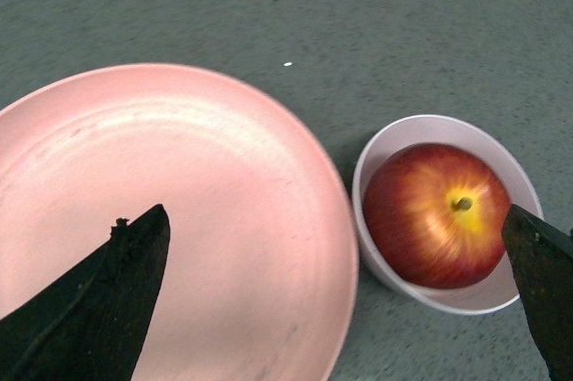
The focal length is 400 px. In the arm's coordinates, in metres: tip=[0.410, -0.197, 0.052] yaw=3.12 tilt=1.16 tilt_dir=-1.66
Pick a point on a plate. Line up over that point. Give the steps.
Plate: pixel (175, 182)
Going straight down, the gripper lands at: (267, 332)
Offset right in the image: about -0.062 m
Offset up in the image: about 0.080 m
Image right, in the arm's axes = (cos(yaw), sin(yaw)) = (cos(3.12), sin(3.12)) = (-1.000, 0.022)
Image up, in the arm's axes = (-sin(yaw), cos(yaw)) = (-0.022, -1.000)
Move = offset right * image right + offset up * image up = -0.062 * (-1.000, 0.022) + 0.080 * (-0.022, -1.000) = (0.060, -0.081) m
New position = tip + move = (0.410, -0.197) + (0.060, -0.081) = (0.470, -0.278) m
Distance to move = sqrt(0.060^2 + (-0.081)^2) = 0.101 m
Already lined up (within 0.02 m)? 0.101 >= 0.02, so no
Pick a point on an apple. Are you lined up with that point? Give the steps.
Apple: pixel (432, 212)
Going straight down, the gripper lands at: (267, 332)
Offset right in the image: about 0.074 m
Offset up in the image: about 0.048 m
Image right, in the arm's axes = (cos(yaw), sin(yaw)) = (cos(3.12), sin(3.12)) = (-1.000, 0.022)
Image up, in the arm's axes = (-sin(yaw), cos(yaw)) = (-0.022, -1.000)
Move = offset right * image right + offset up * image up = 0.074 * (-1.000, 0.022) + 0.048 * (-0.022, -1.000) = (-0.075, -0.046) m
New position = tip + move = (0.410, -0.197) + (-0.075, -0.046) = (0.335, -0.243) m
Distance to move = sqrt((-0.075)^2 + (-0.046)^2) = 0.088 m
Lined up (within 0.02 m)? 0.088 >= 0.02, so no
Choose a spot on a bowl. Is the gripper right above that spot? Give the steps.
Bowl: pixel (476, 301)
Going straight down, the gripper lands at: (267, 332)
Offset right in the image: about 0.109 m
Offset up in the image: about 0.014 m
Image right, in the arm's axes = (cos(yaw), sin(yaw)) = (cos(3.12), sin(3.12)) = (-1.000, 0.022)
Image up, in the arm's axes = (-sin(yaw), cos(yaw)) = (-0.022, -1.000)
Move = offset right * image right + offset up * image up = 0.109 * (-1.000, 0.022) + 0.014 * (-0.022, -1.000) = (-0.109, -0.012) m
New position = tip + move = (0.410, -0.197) + (-0.109, -0.012) = (0.301, -0.209) m
Distance to move = sqrt((-0.109)^2 + (-0.012)^2) = 0.110 m
Lined up (within 0.02 m)? 0.110 >= 0.02, so no
